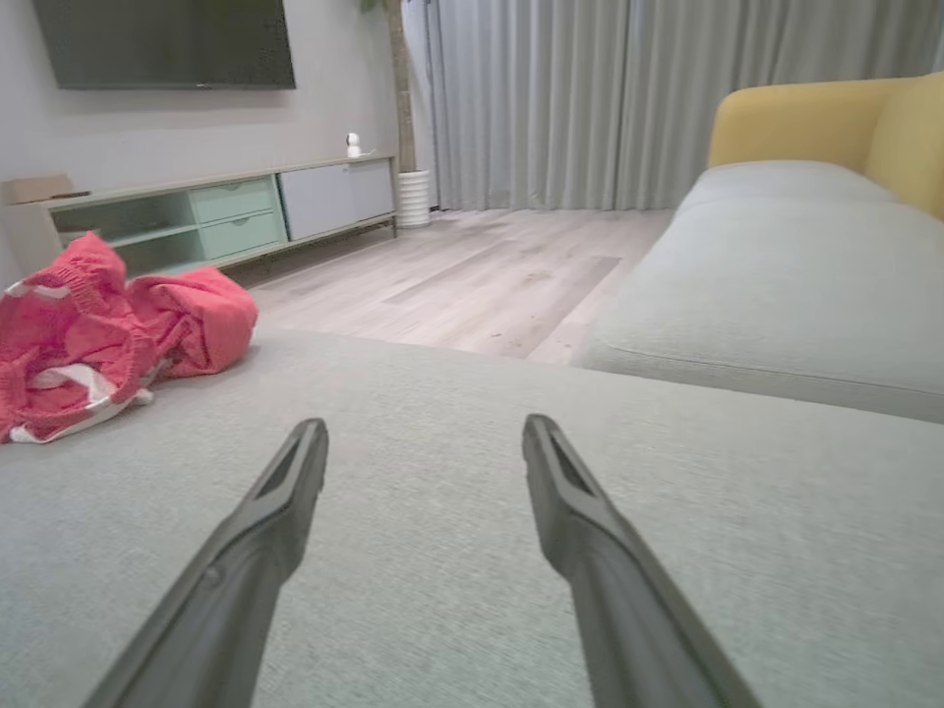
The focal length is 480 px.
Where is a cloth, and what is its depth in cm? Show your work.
Location: (87, 337)
Endpoints: (63, 252), (129, 404)
Apparent size = sqrt((129 - 63)**2 + (404 - 252)**2) = 166 px
Actual size ~ 13.8 cm
Depth = focal length * actual size / apparent size = 480 * 13.8 / 166 = 39.9 cm
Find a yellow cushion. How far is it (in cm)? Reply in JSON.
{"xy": [934, 114], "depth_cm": 123.8}
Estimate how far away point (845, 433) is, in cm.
30.4
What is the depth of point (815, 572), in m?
0.206
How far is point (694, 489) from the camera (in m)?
0.261
